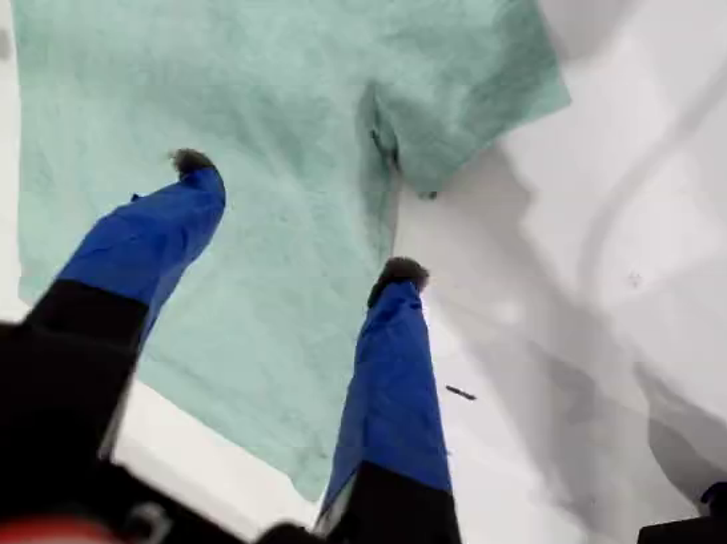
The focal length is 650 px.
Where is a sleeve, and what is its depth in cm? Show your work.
Position in the image: (469, 72)
Edge pixels: (376, 99), (566, 92)
Size in pixels = sqrt((566 - 376)**2 + (99 - 92)**2) = 190 px
Actual size ~ 8.4 cm
Depth = focal length * actual size / size in pixels = 650 * 8.4 / 190 = 28.7 cm
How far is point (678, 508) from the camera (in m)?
0.284
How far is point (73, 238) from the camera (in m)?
0.435
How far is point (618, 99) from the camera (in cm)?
25.6
